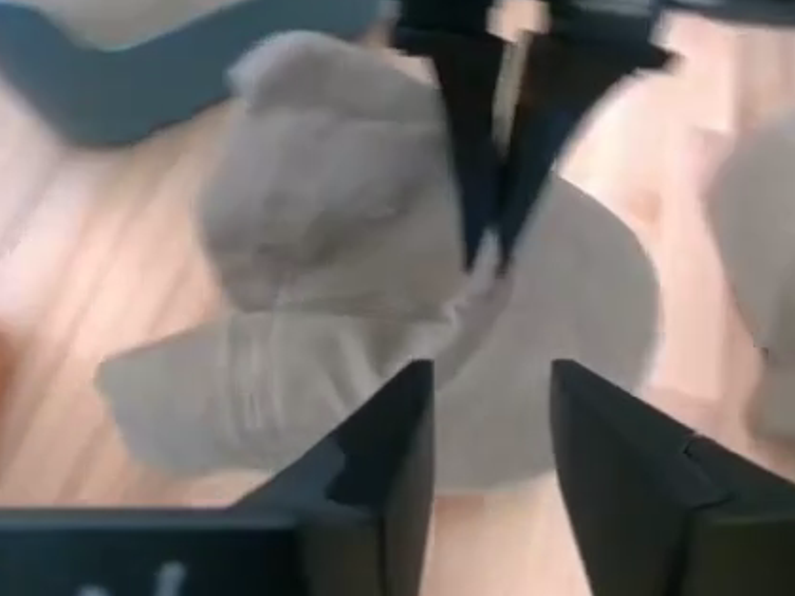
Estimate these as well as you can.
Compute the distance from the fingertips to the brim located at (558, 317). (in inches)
4.5 in
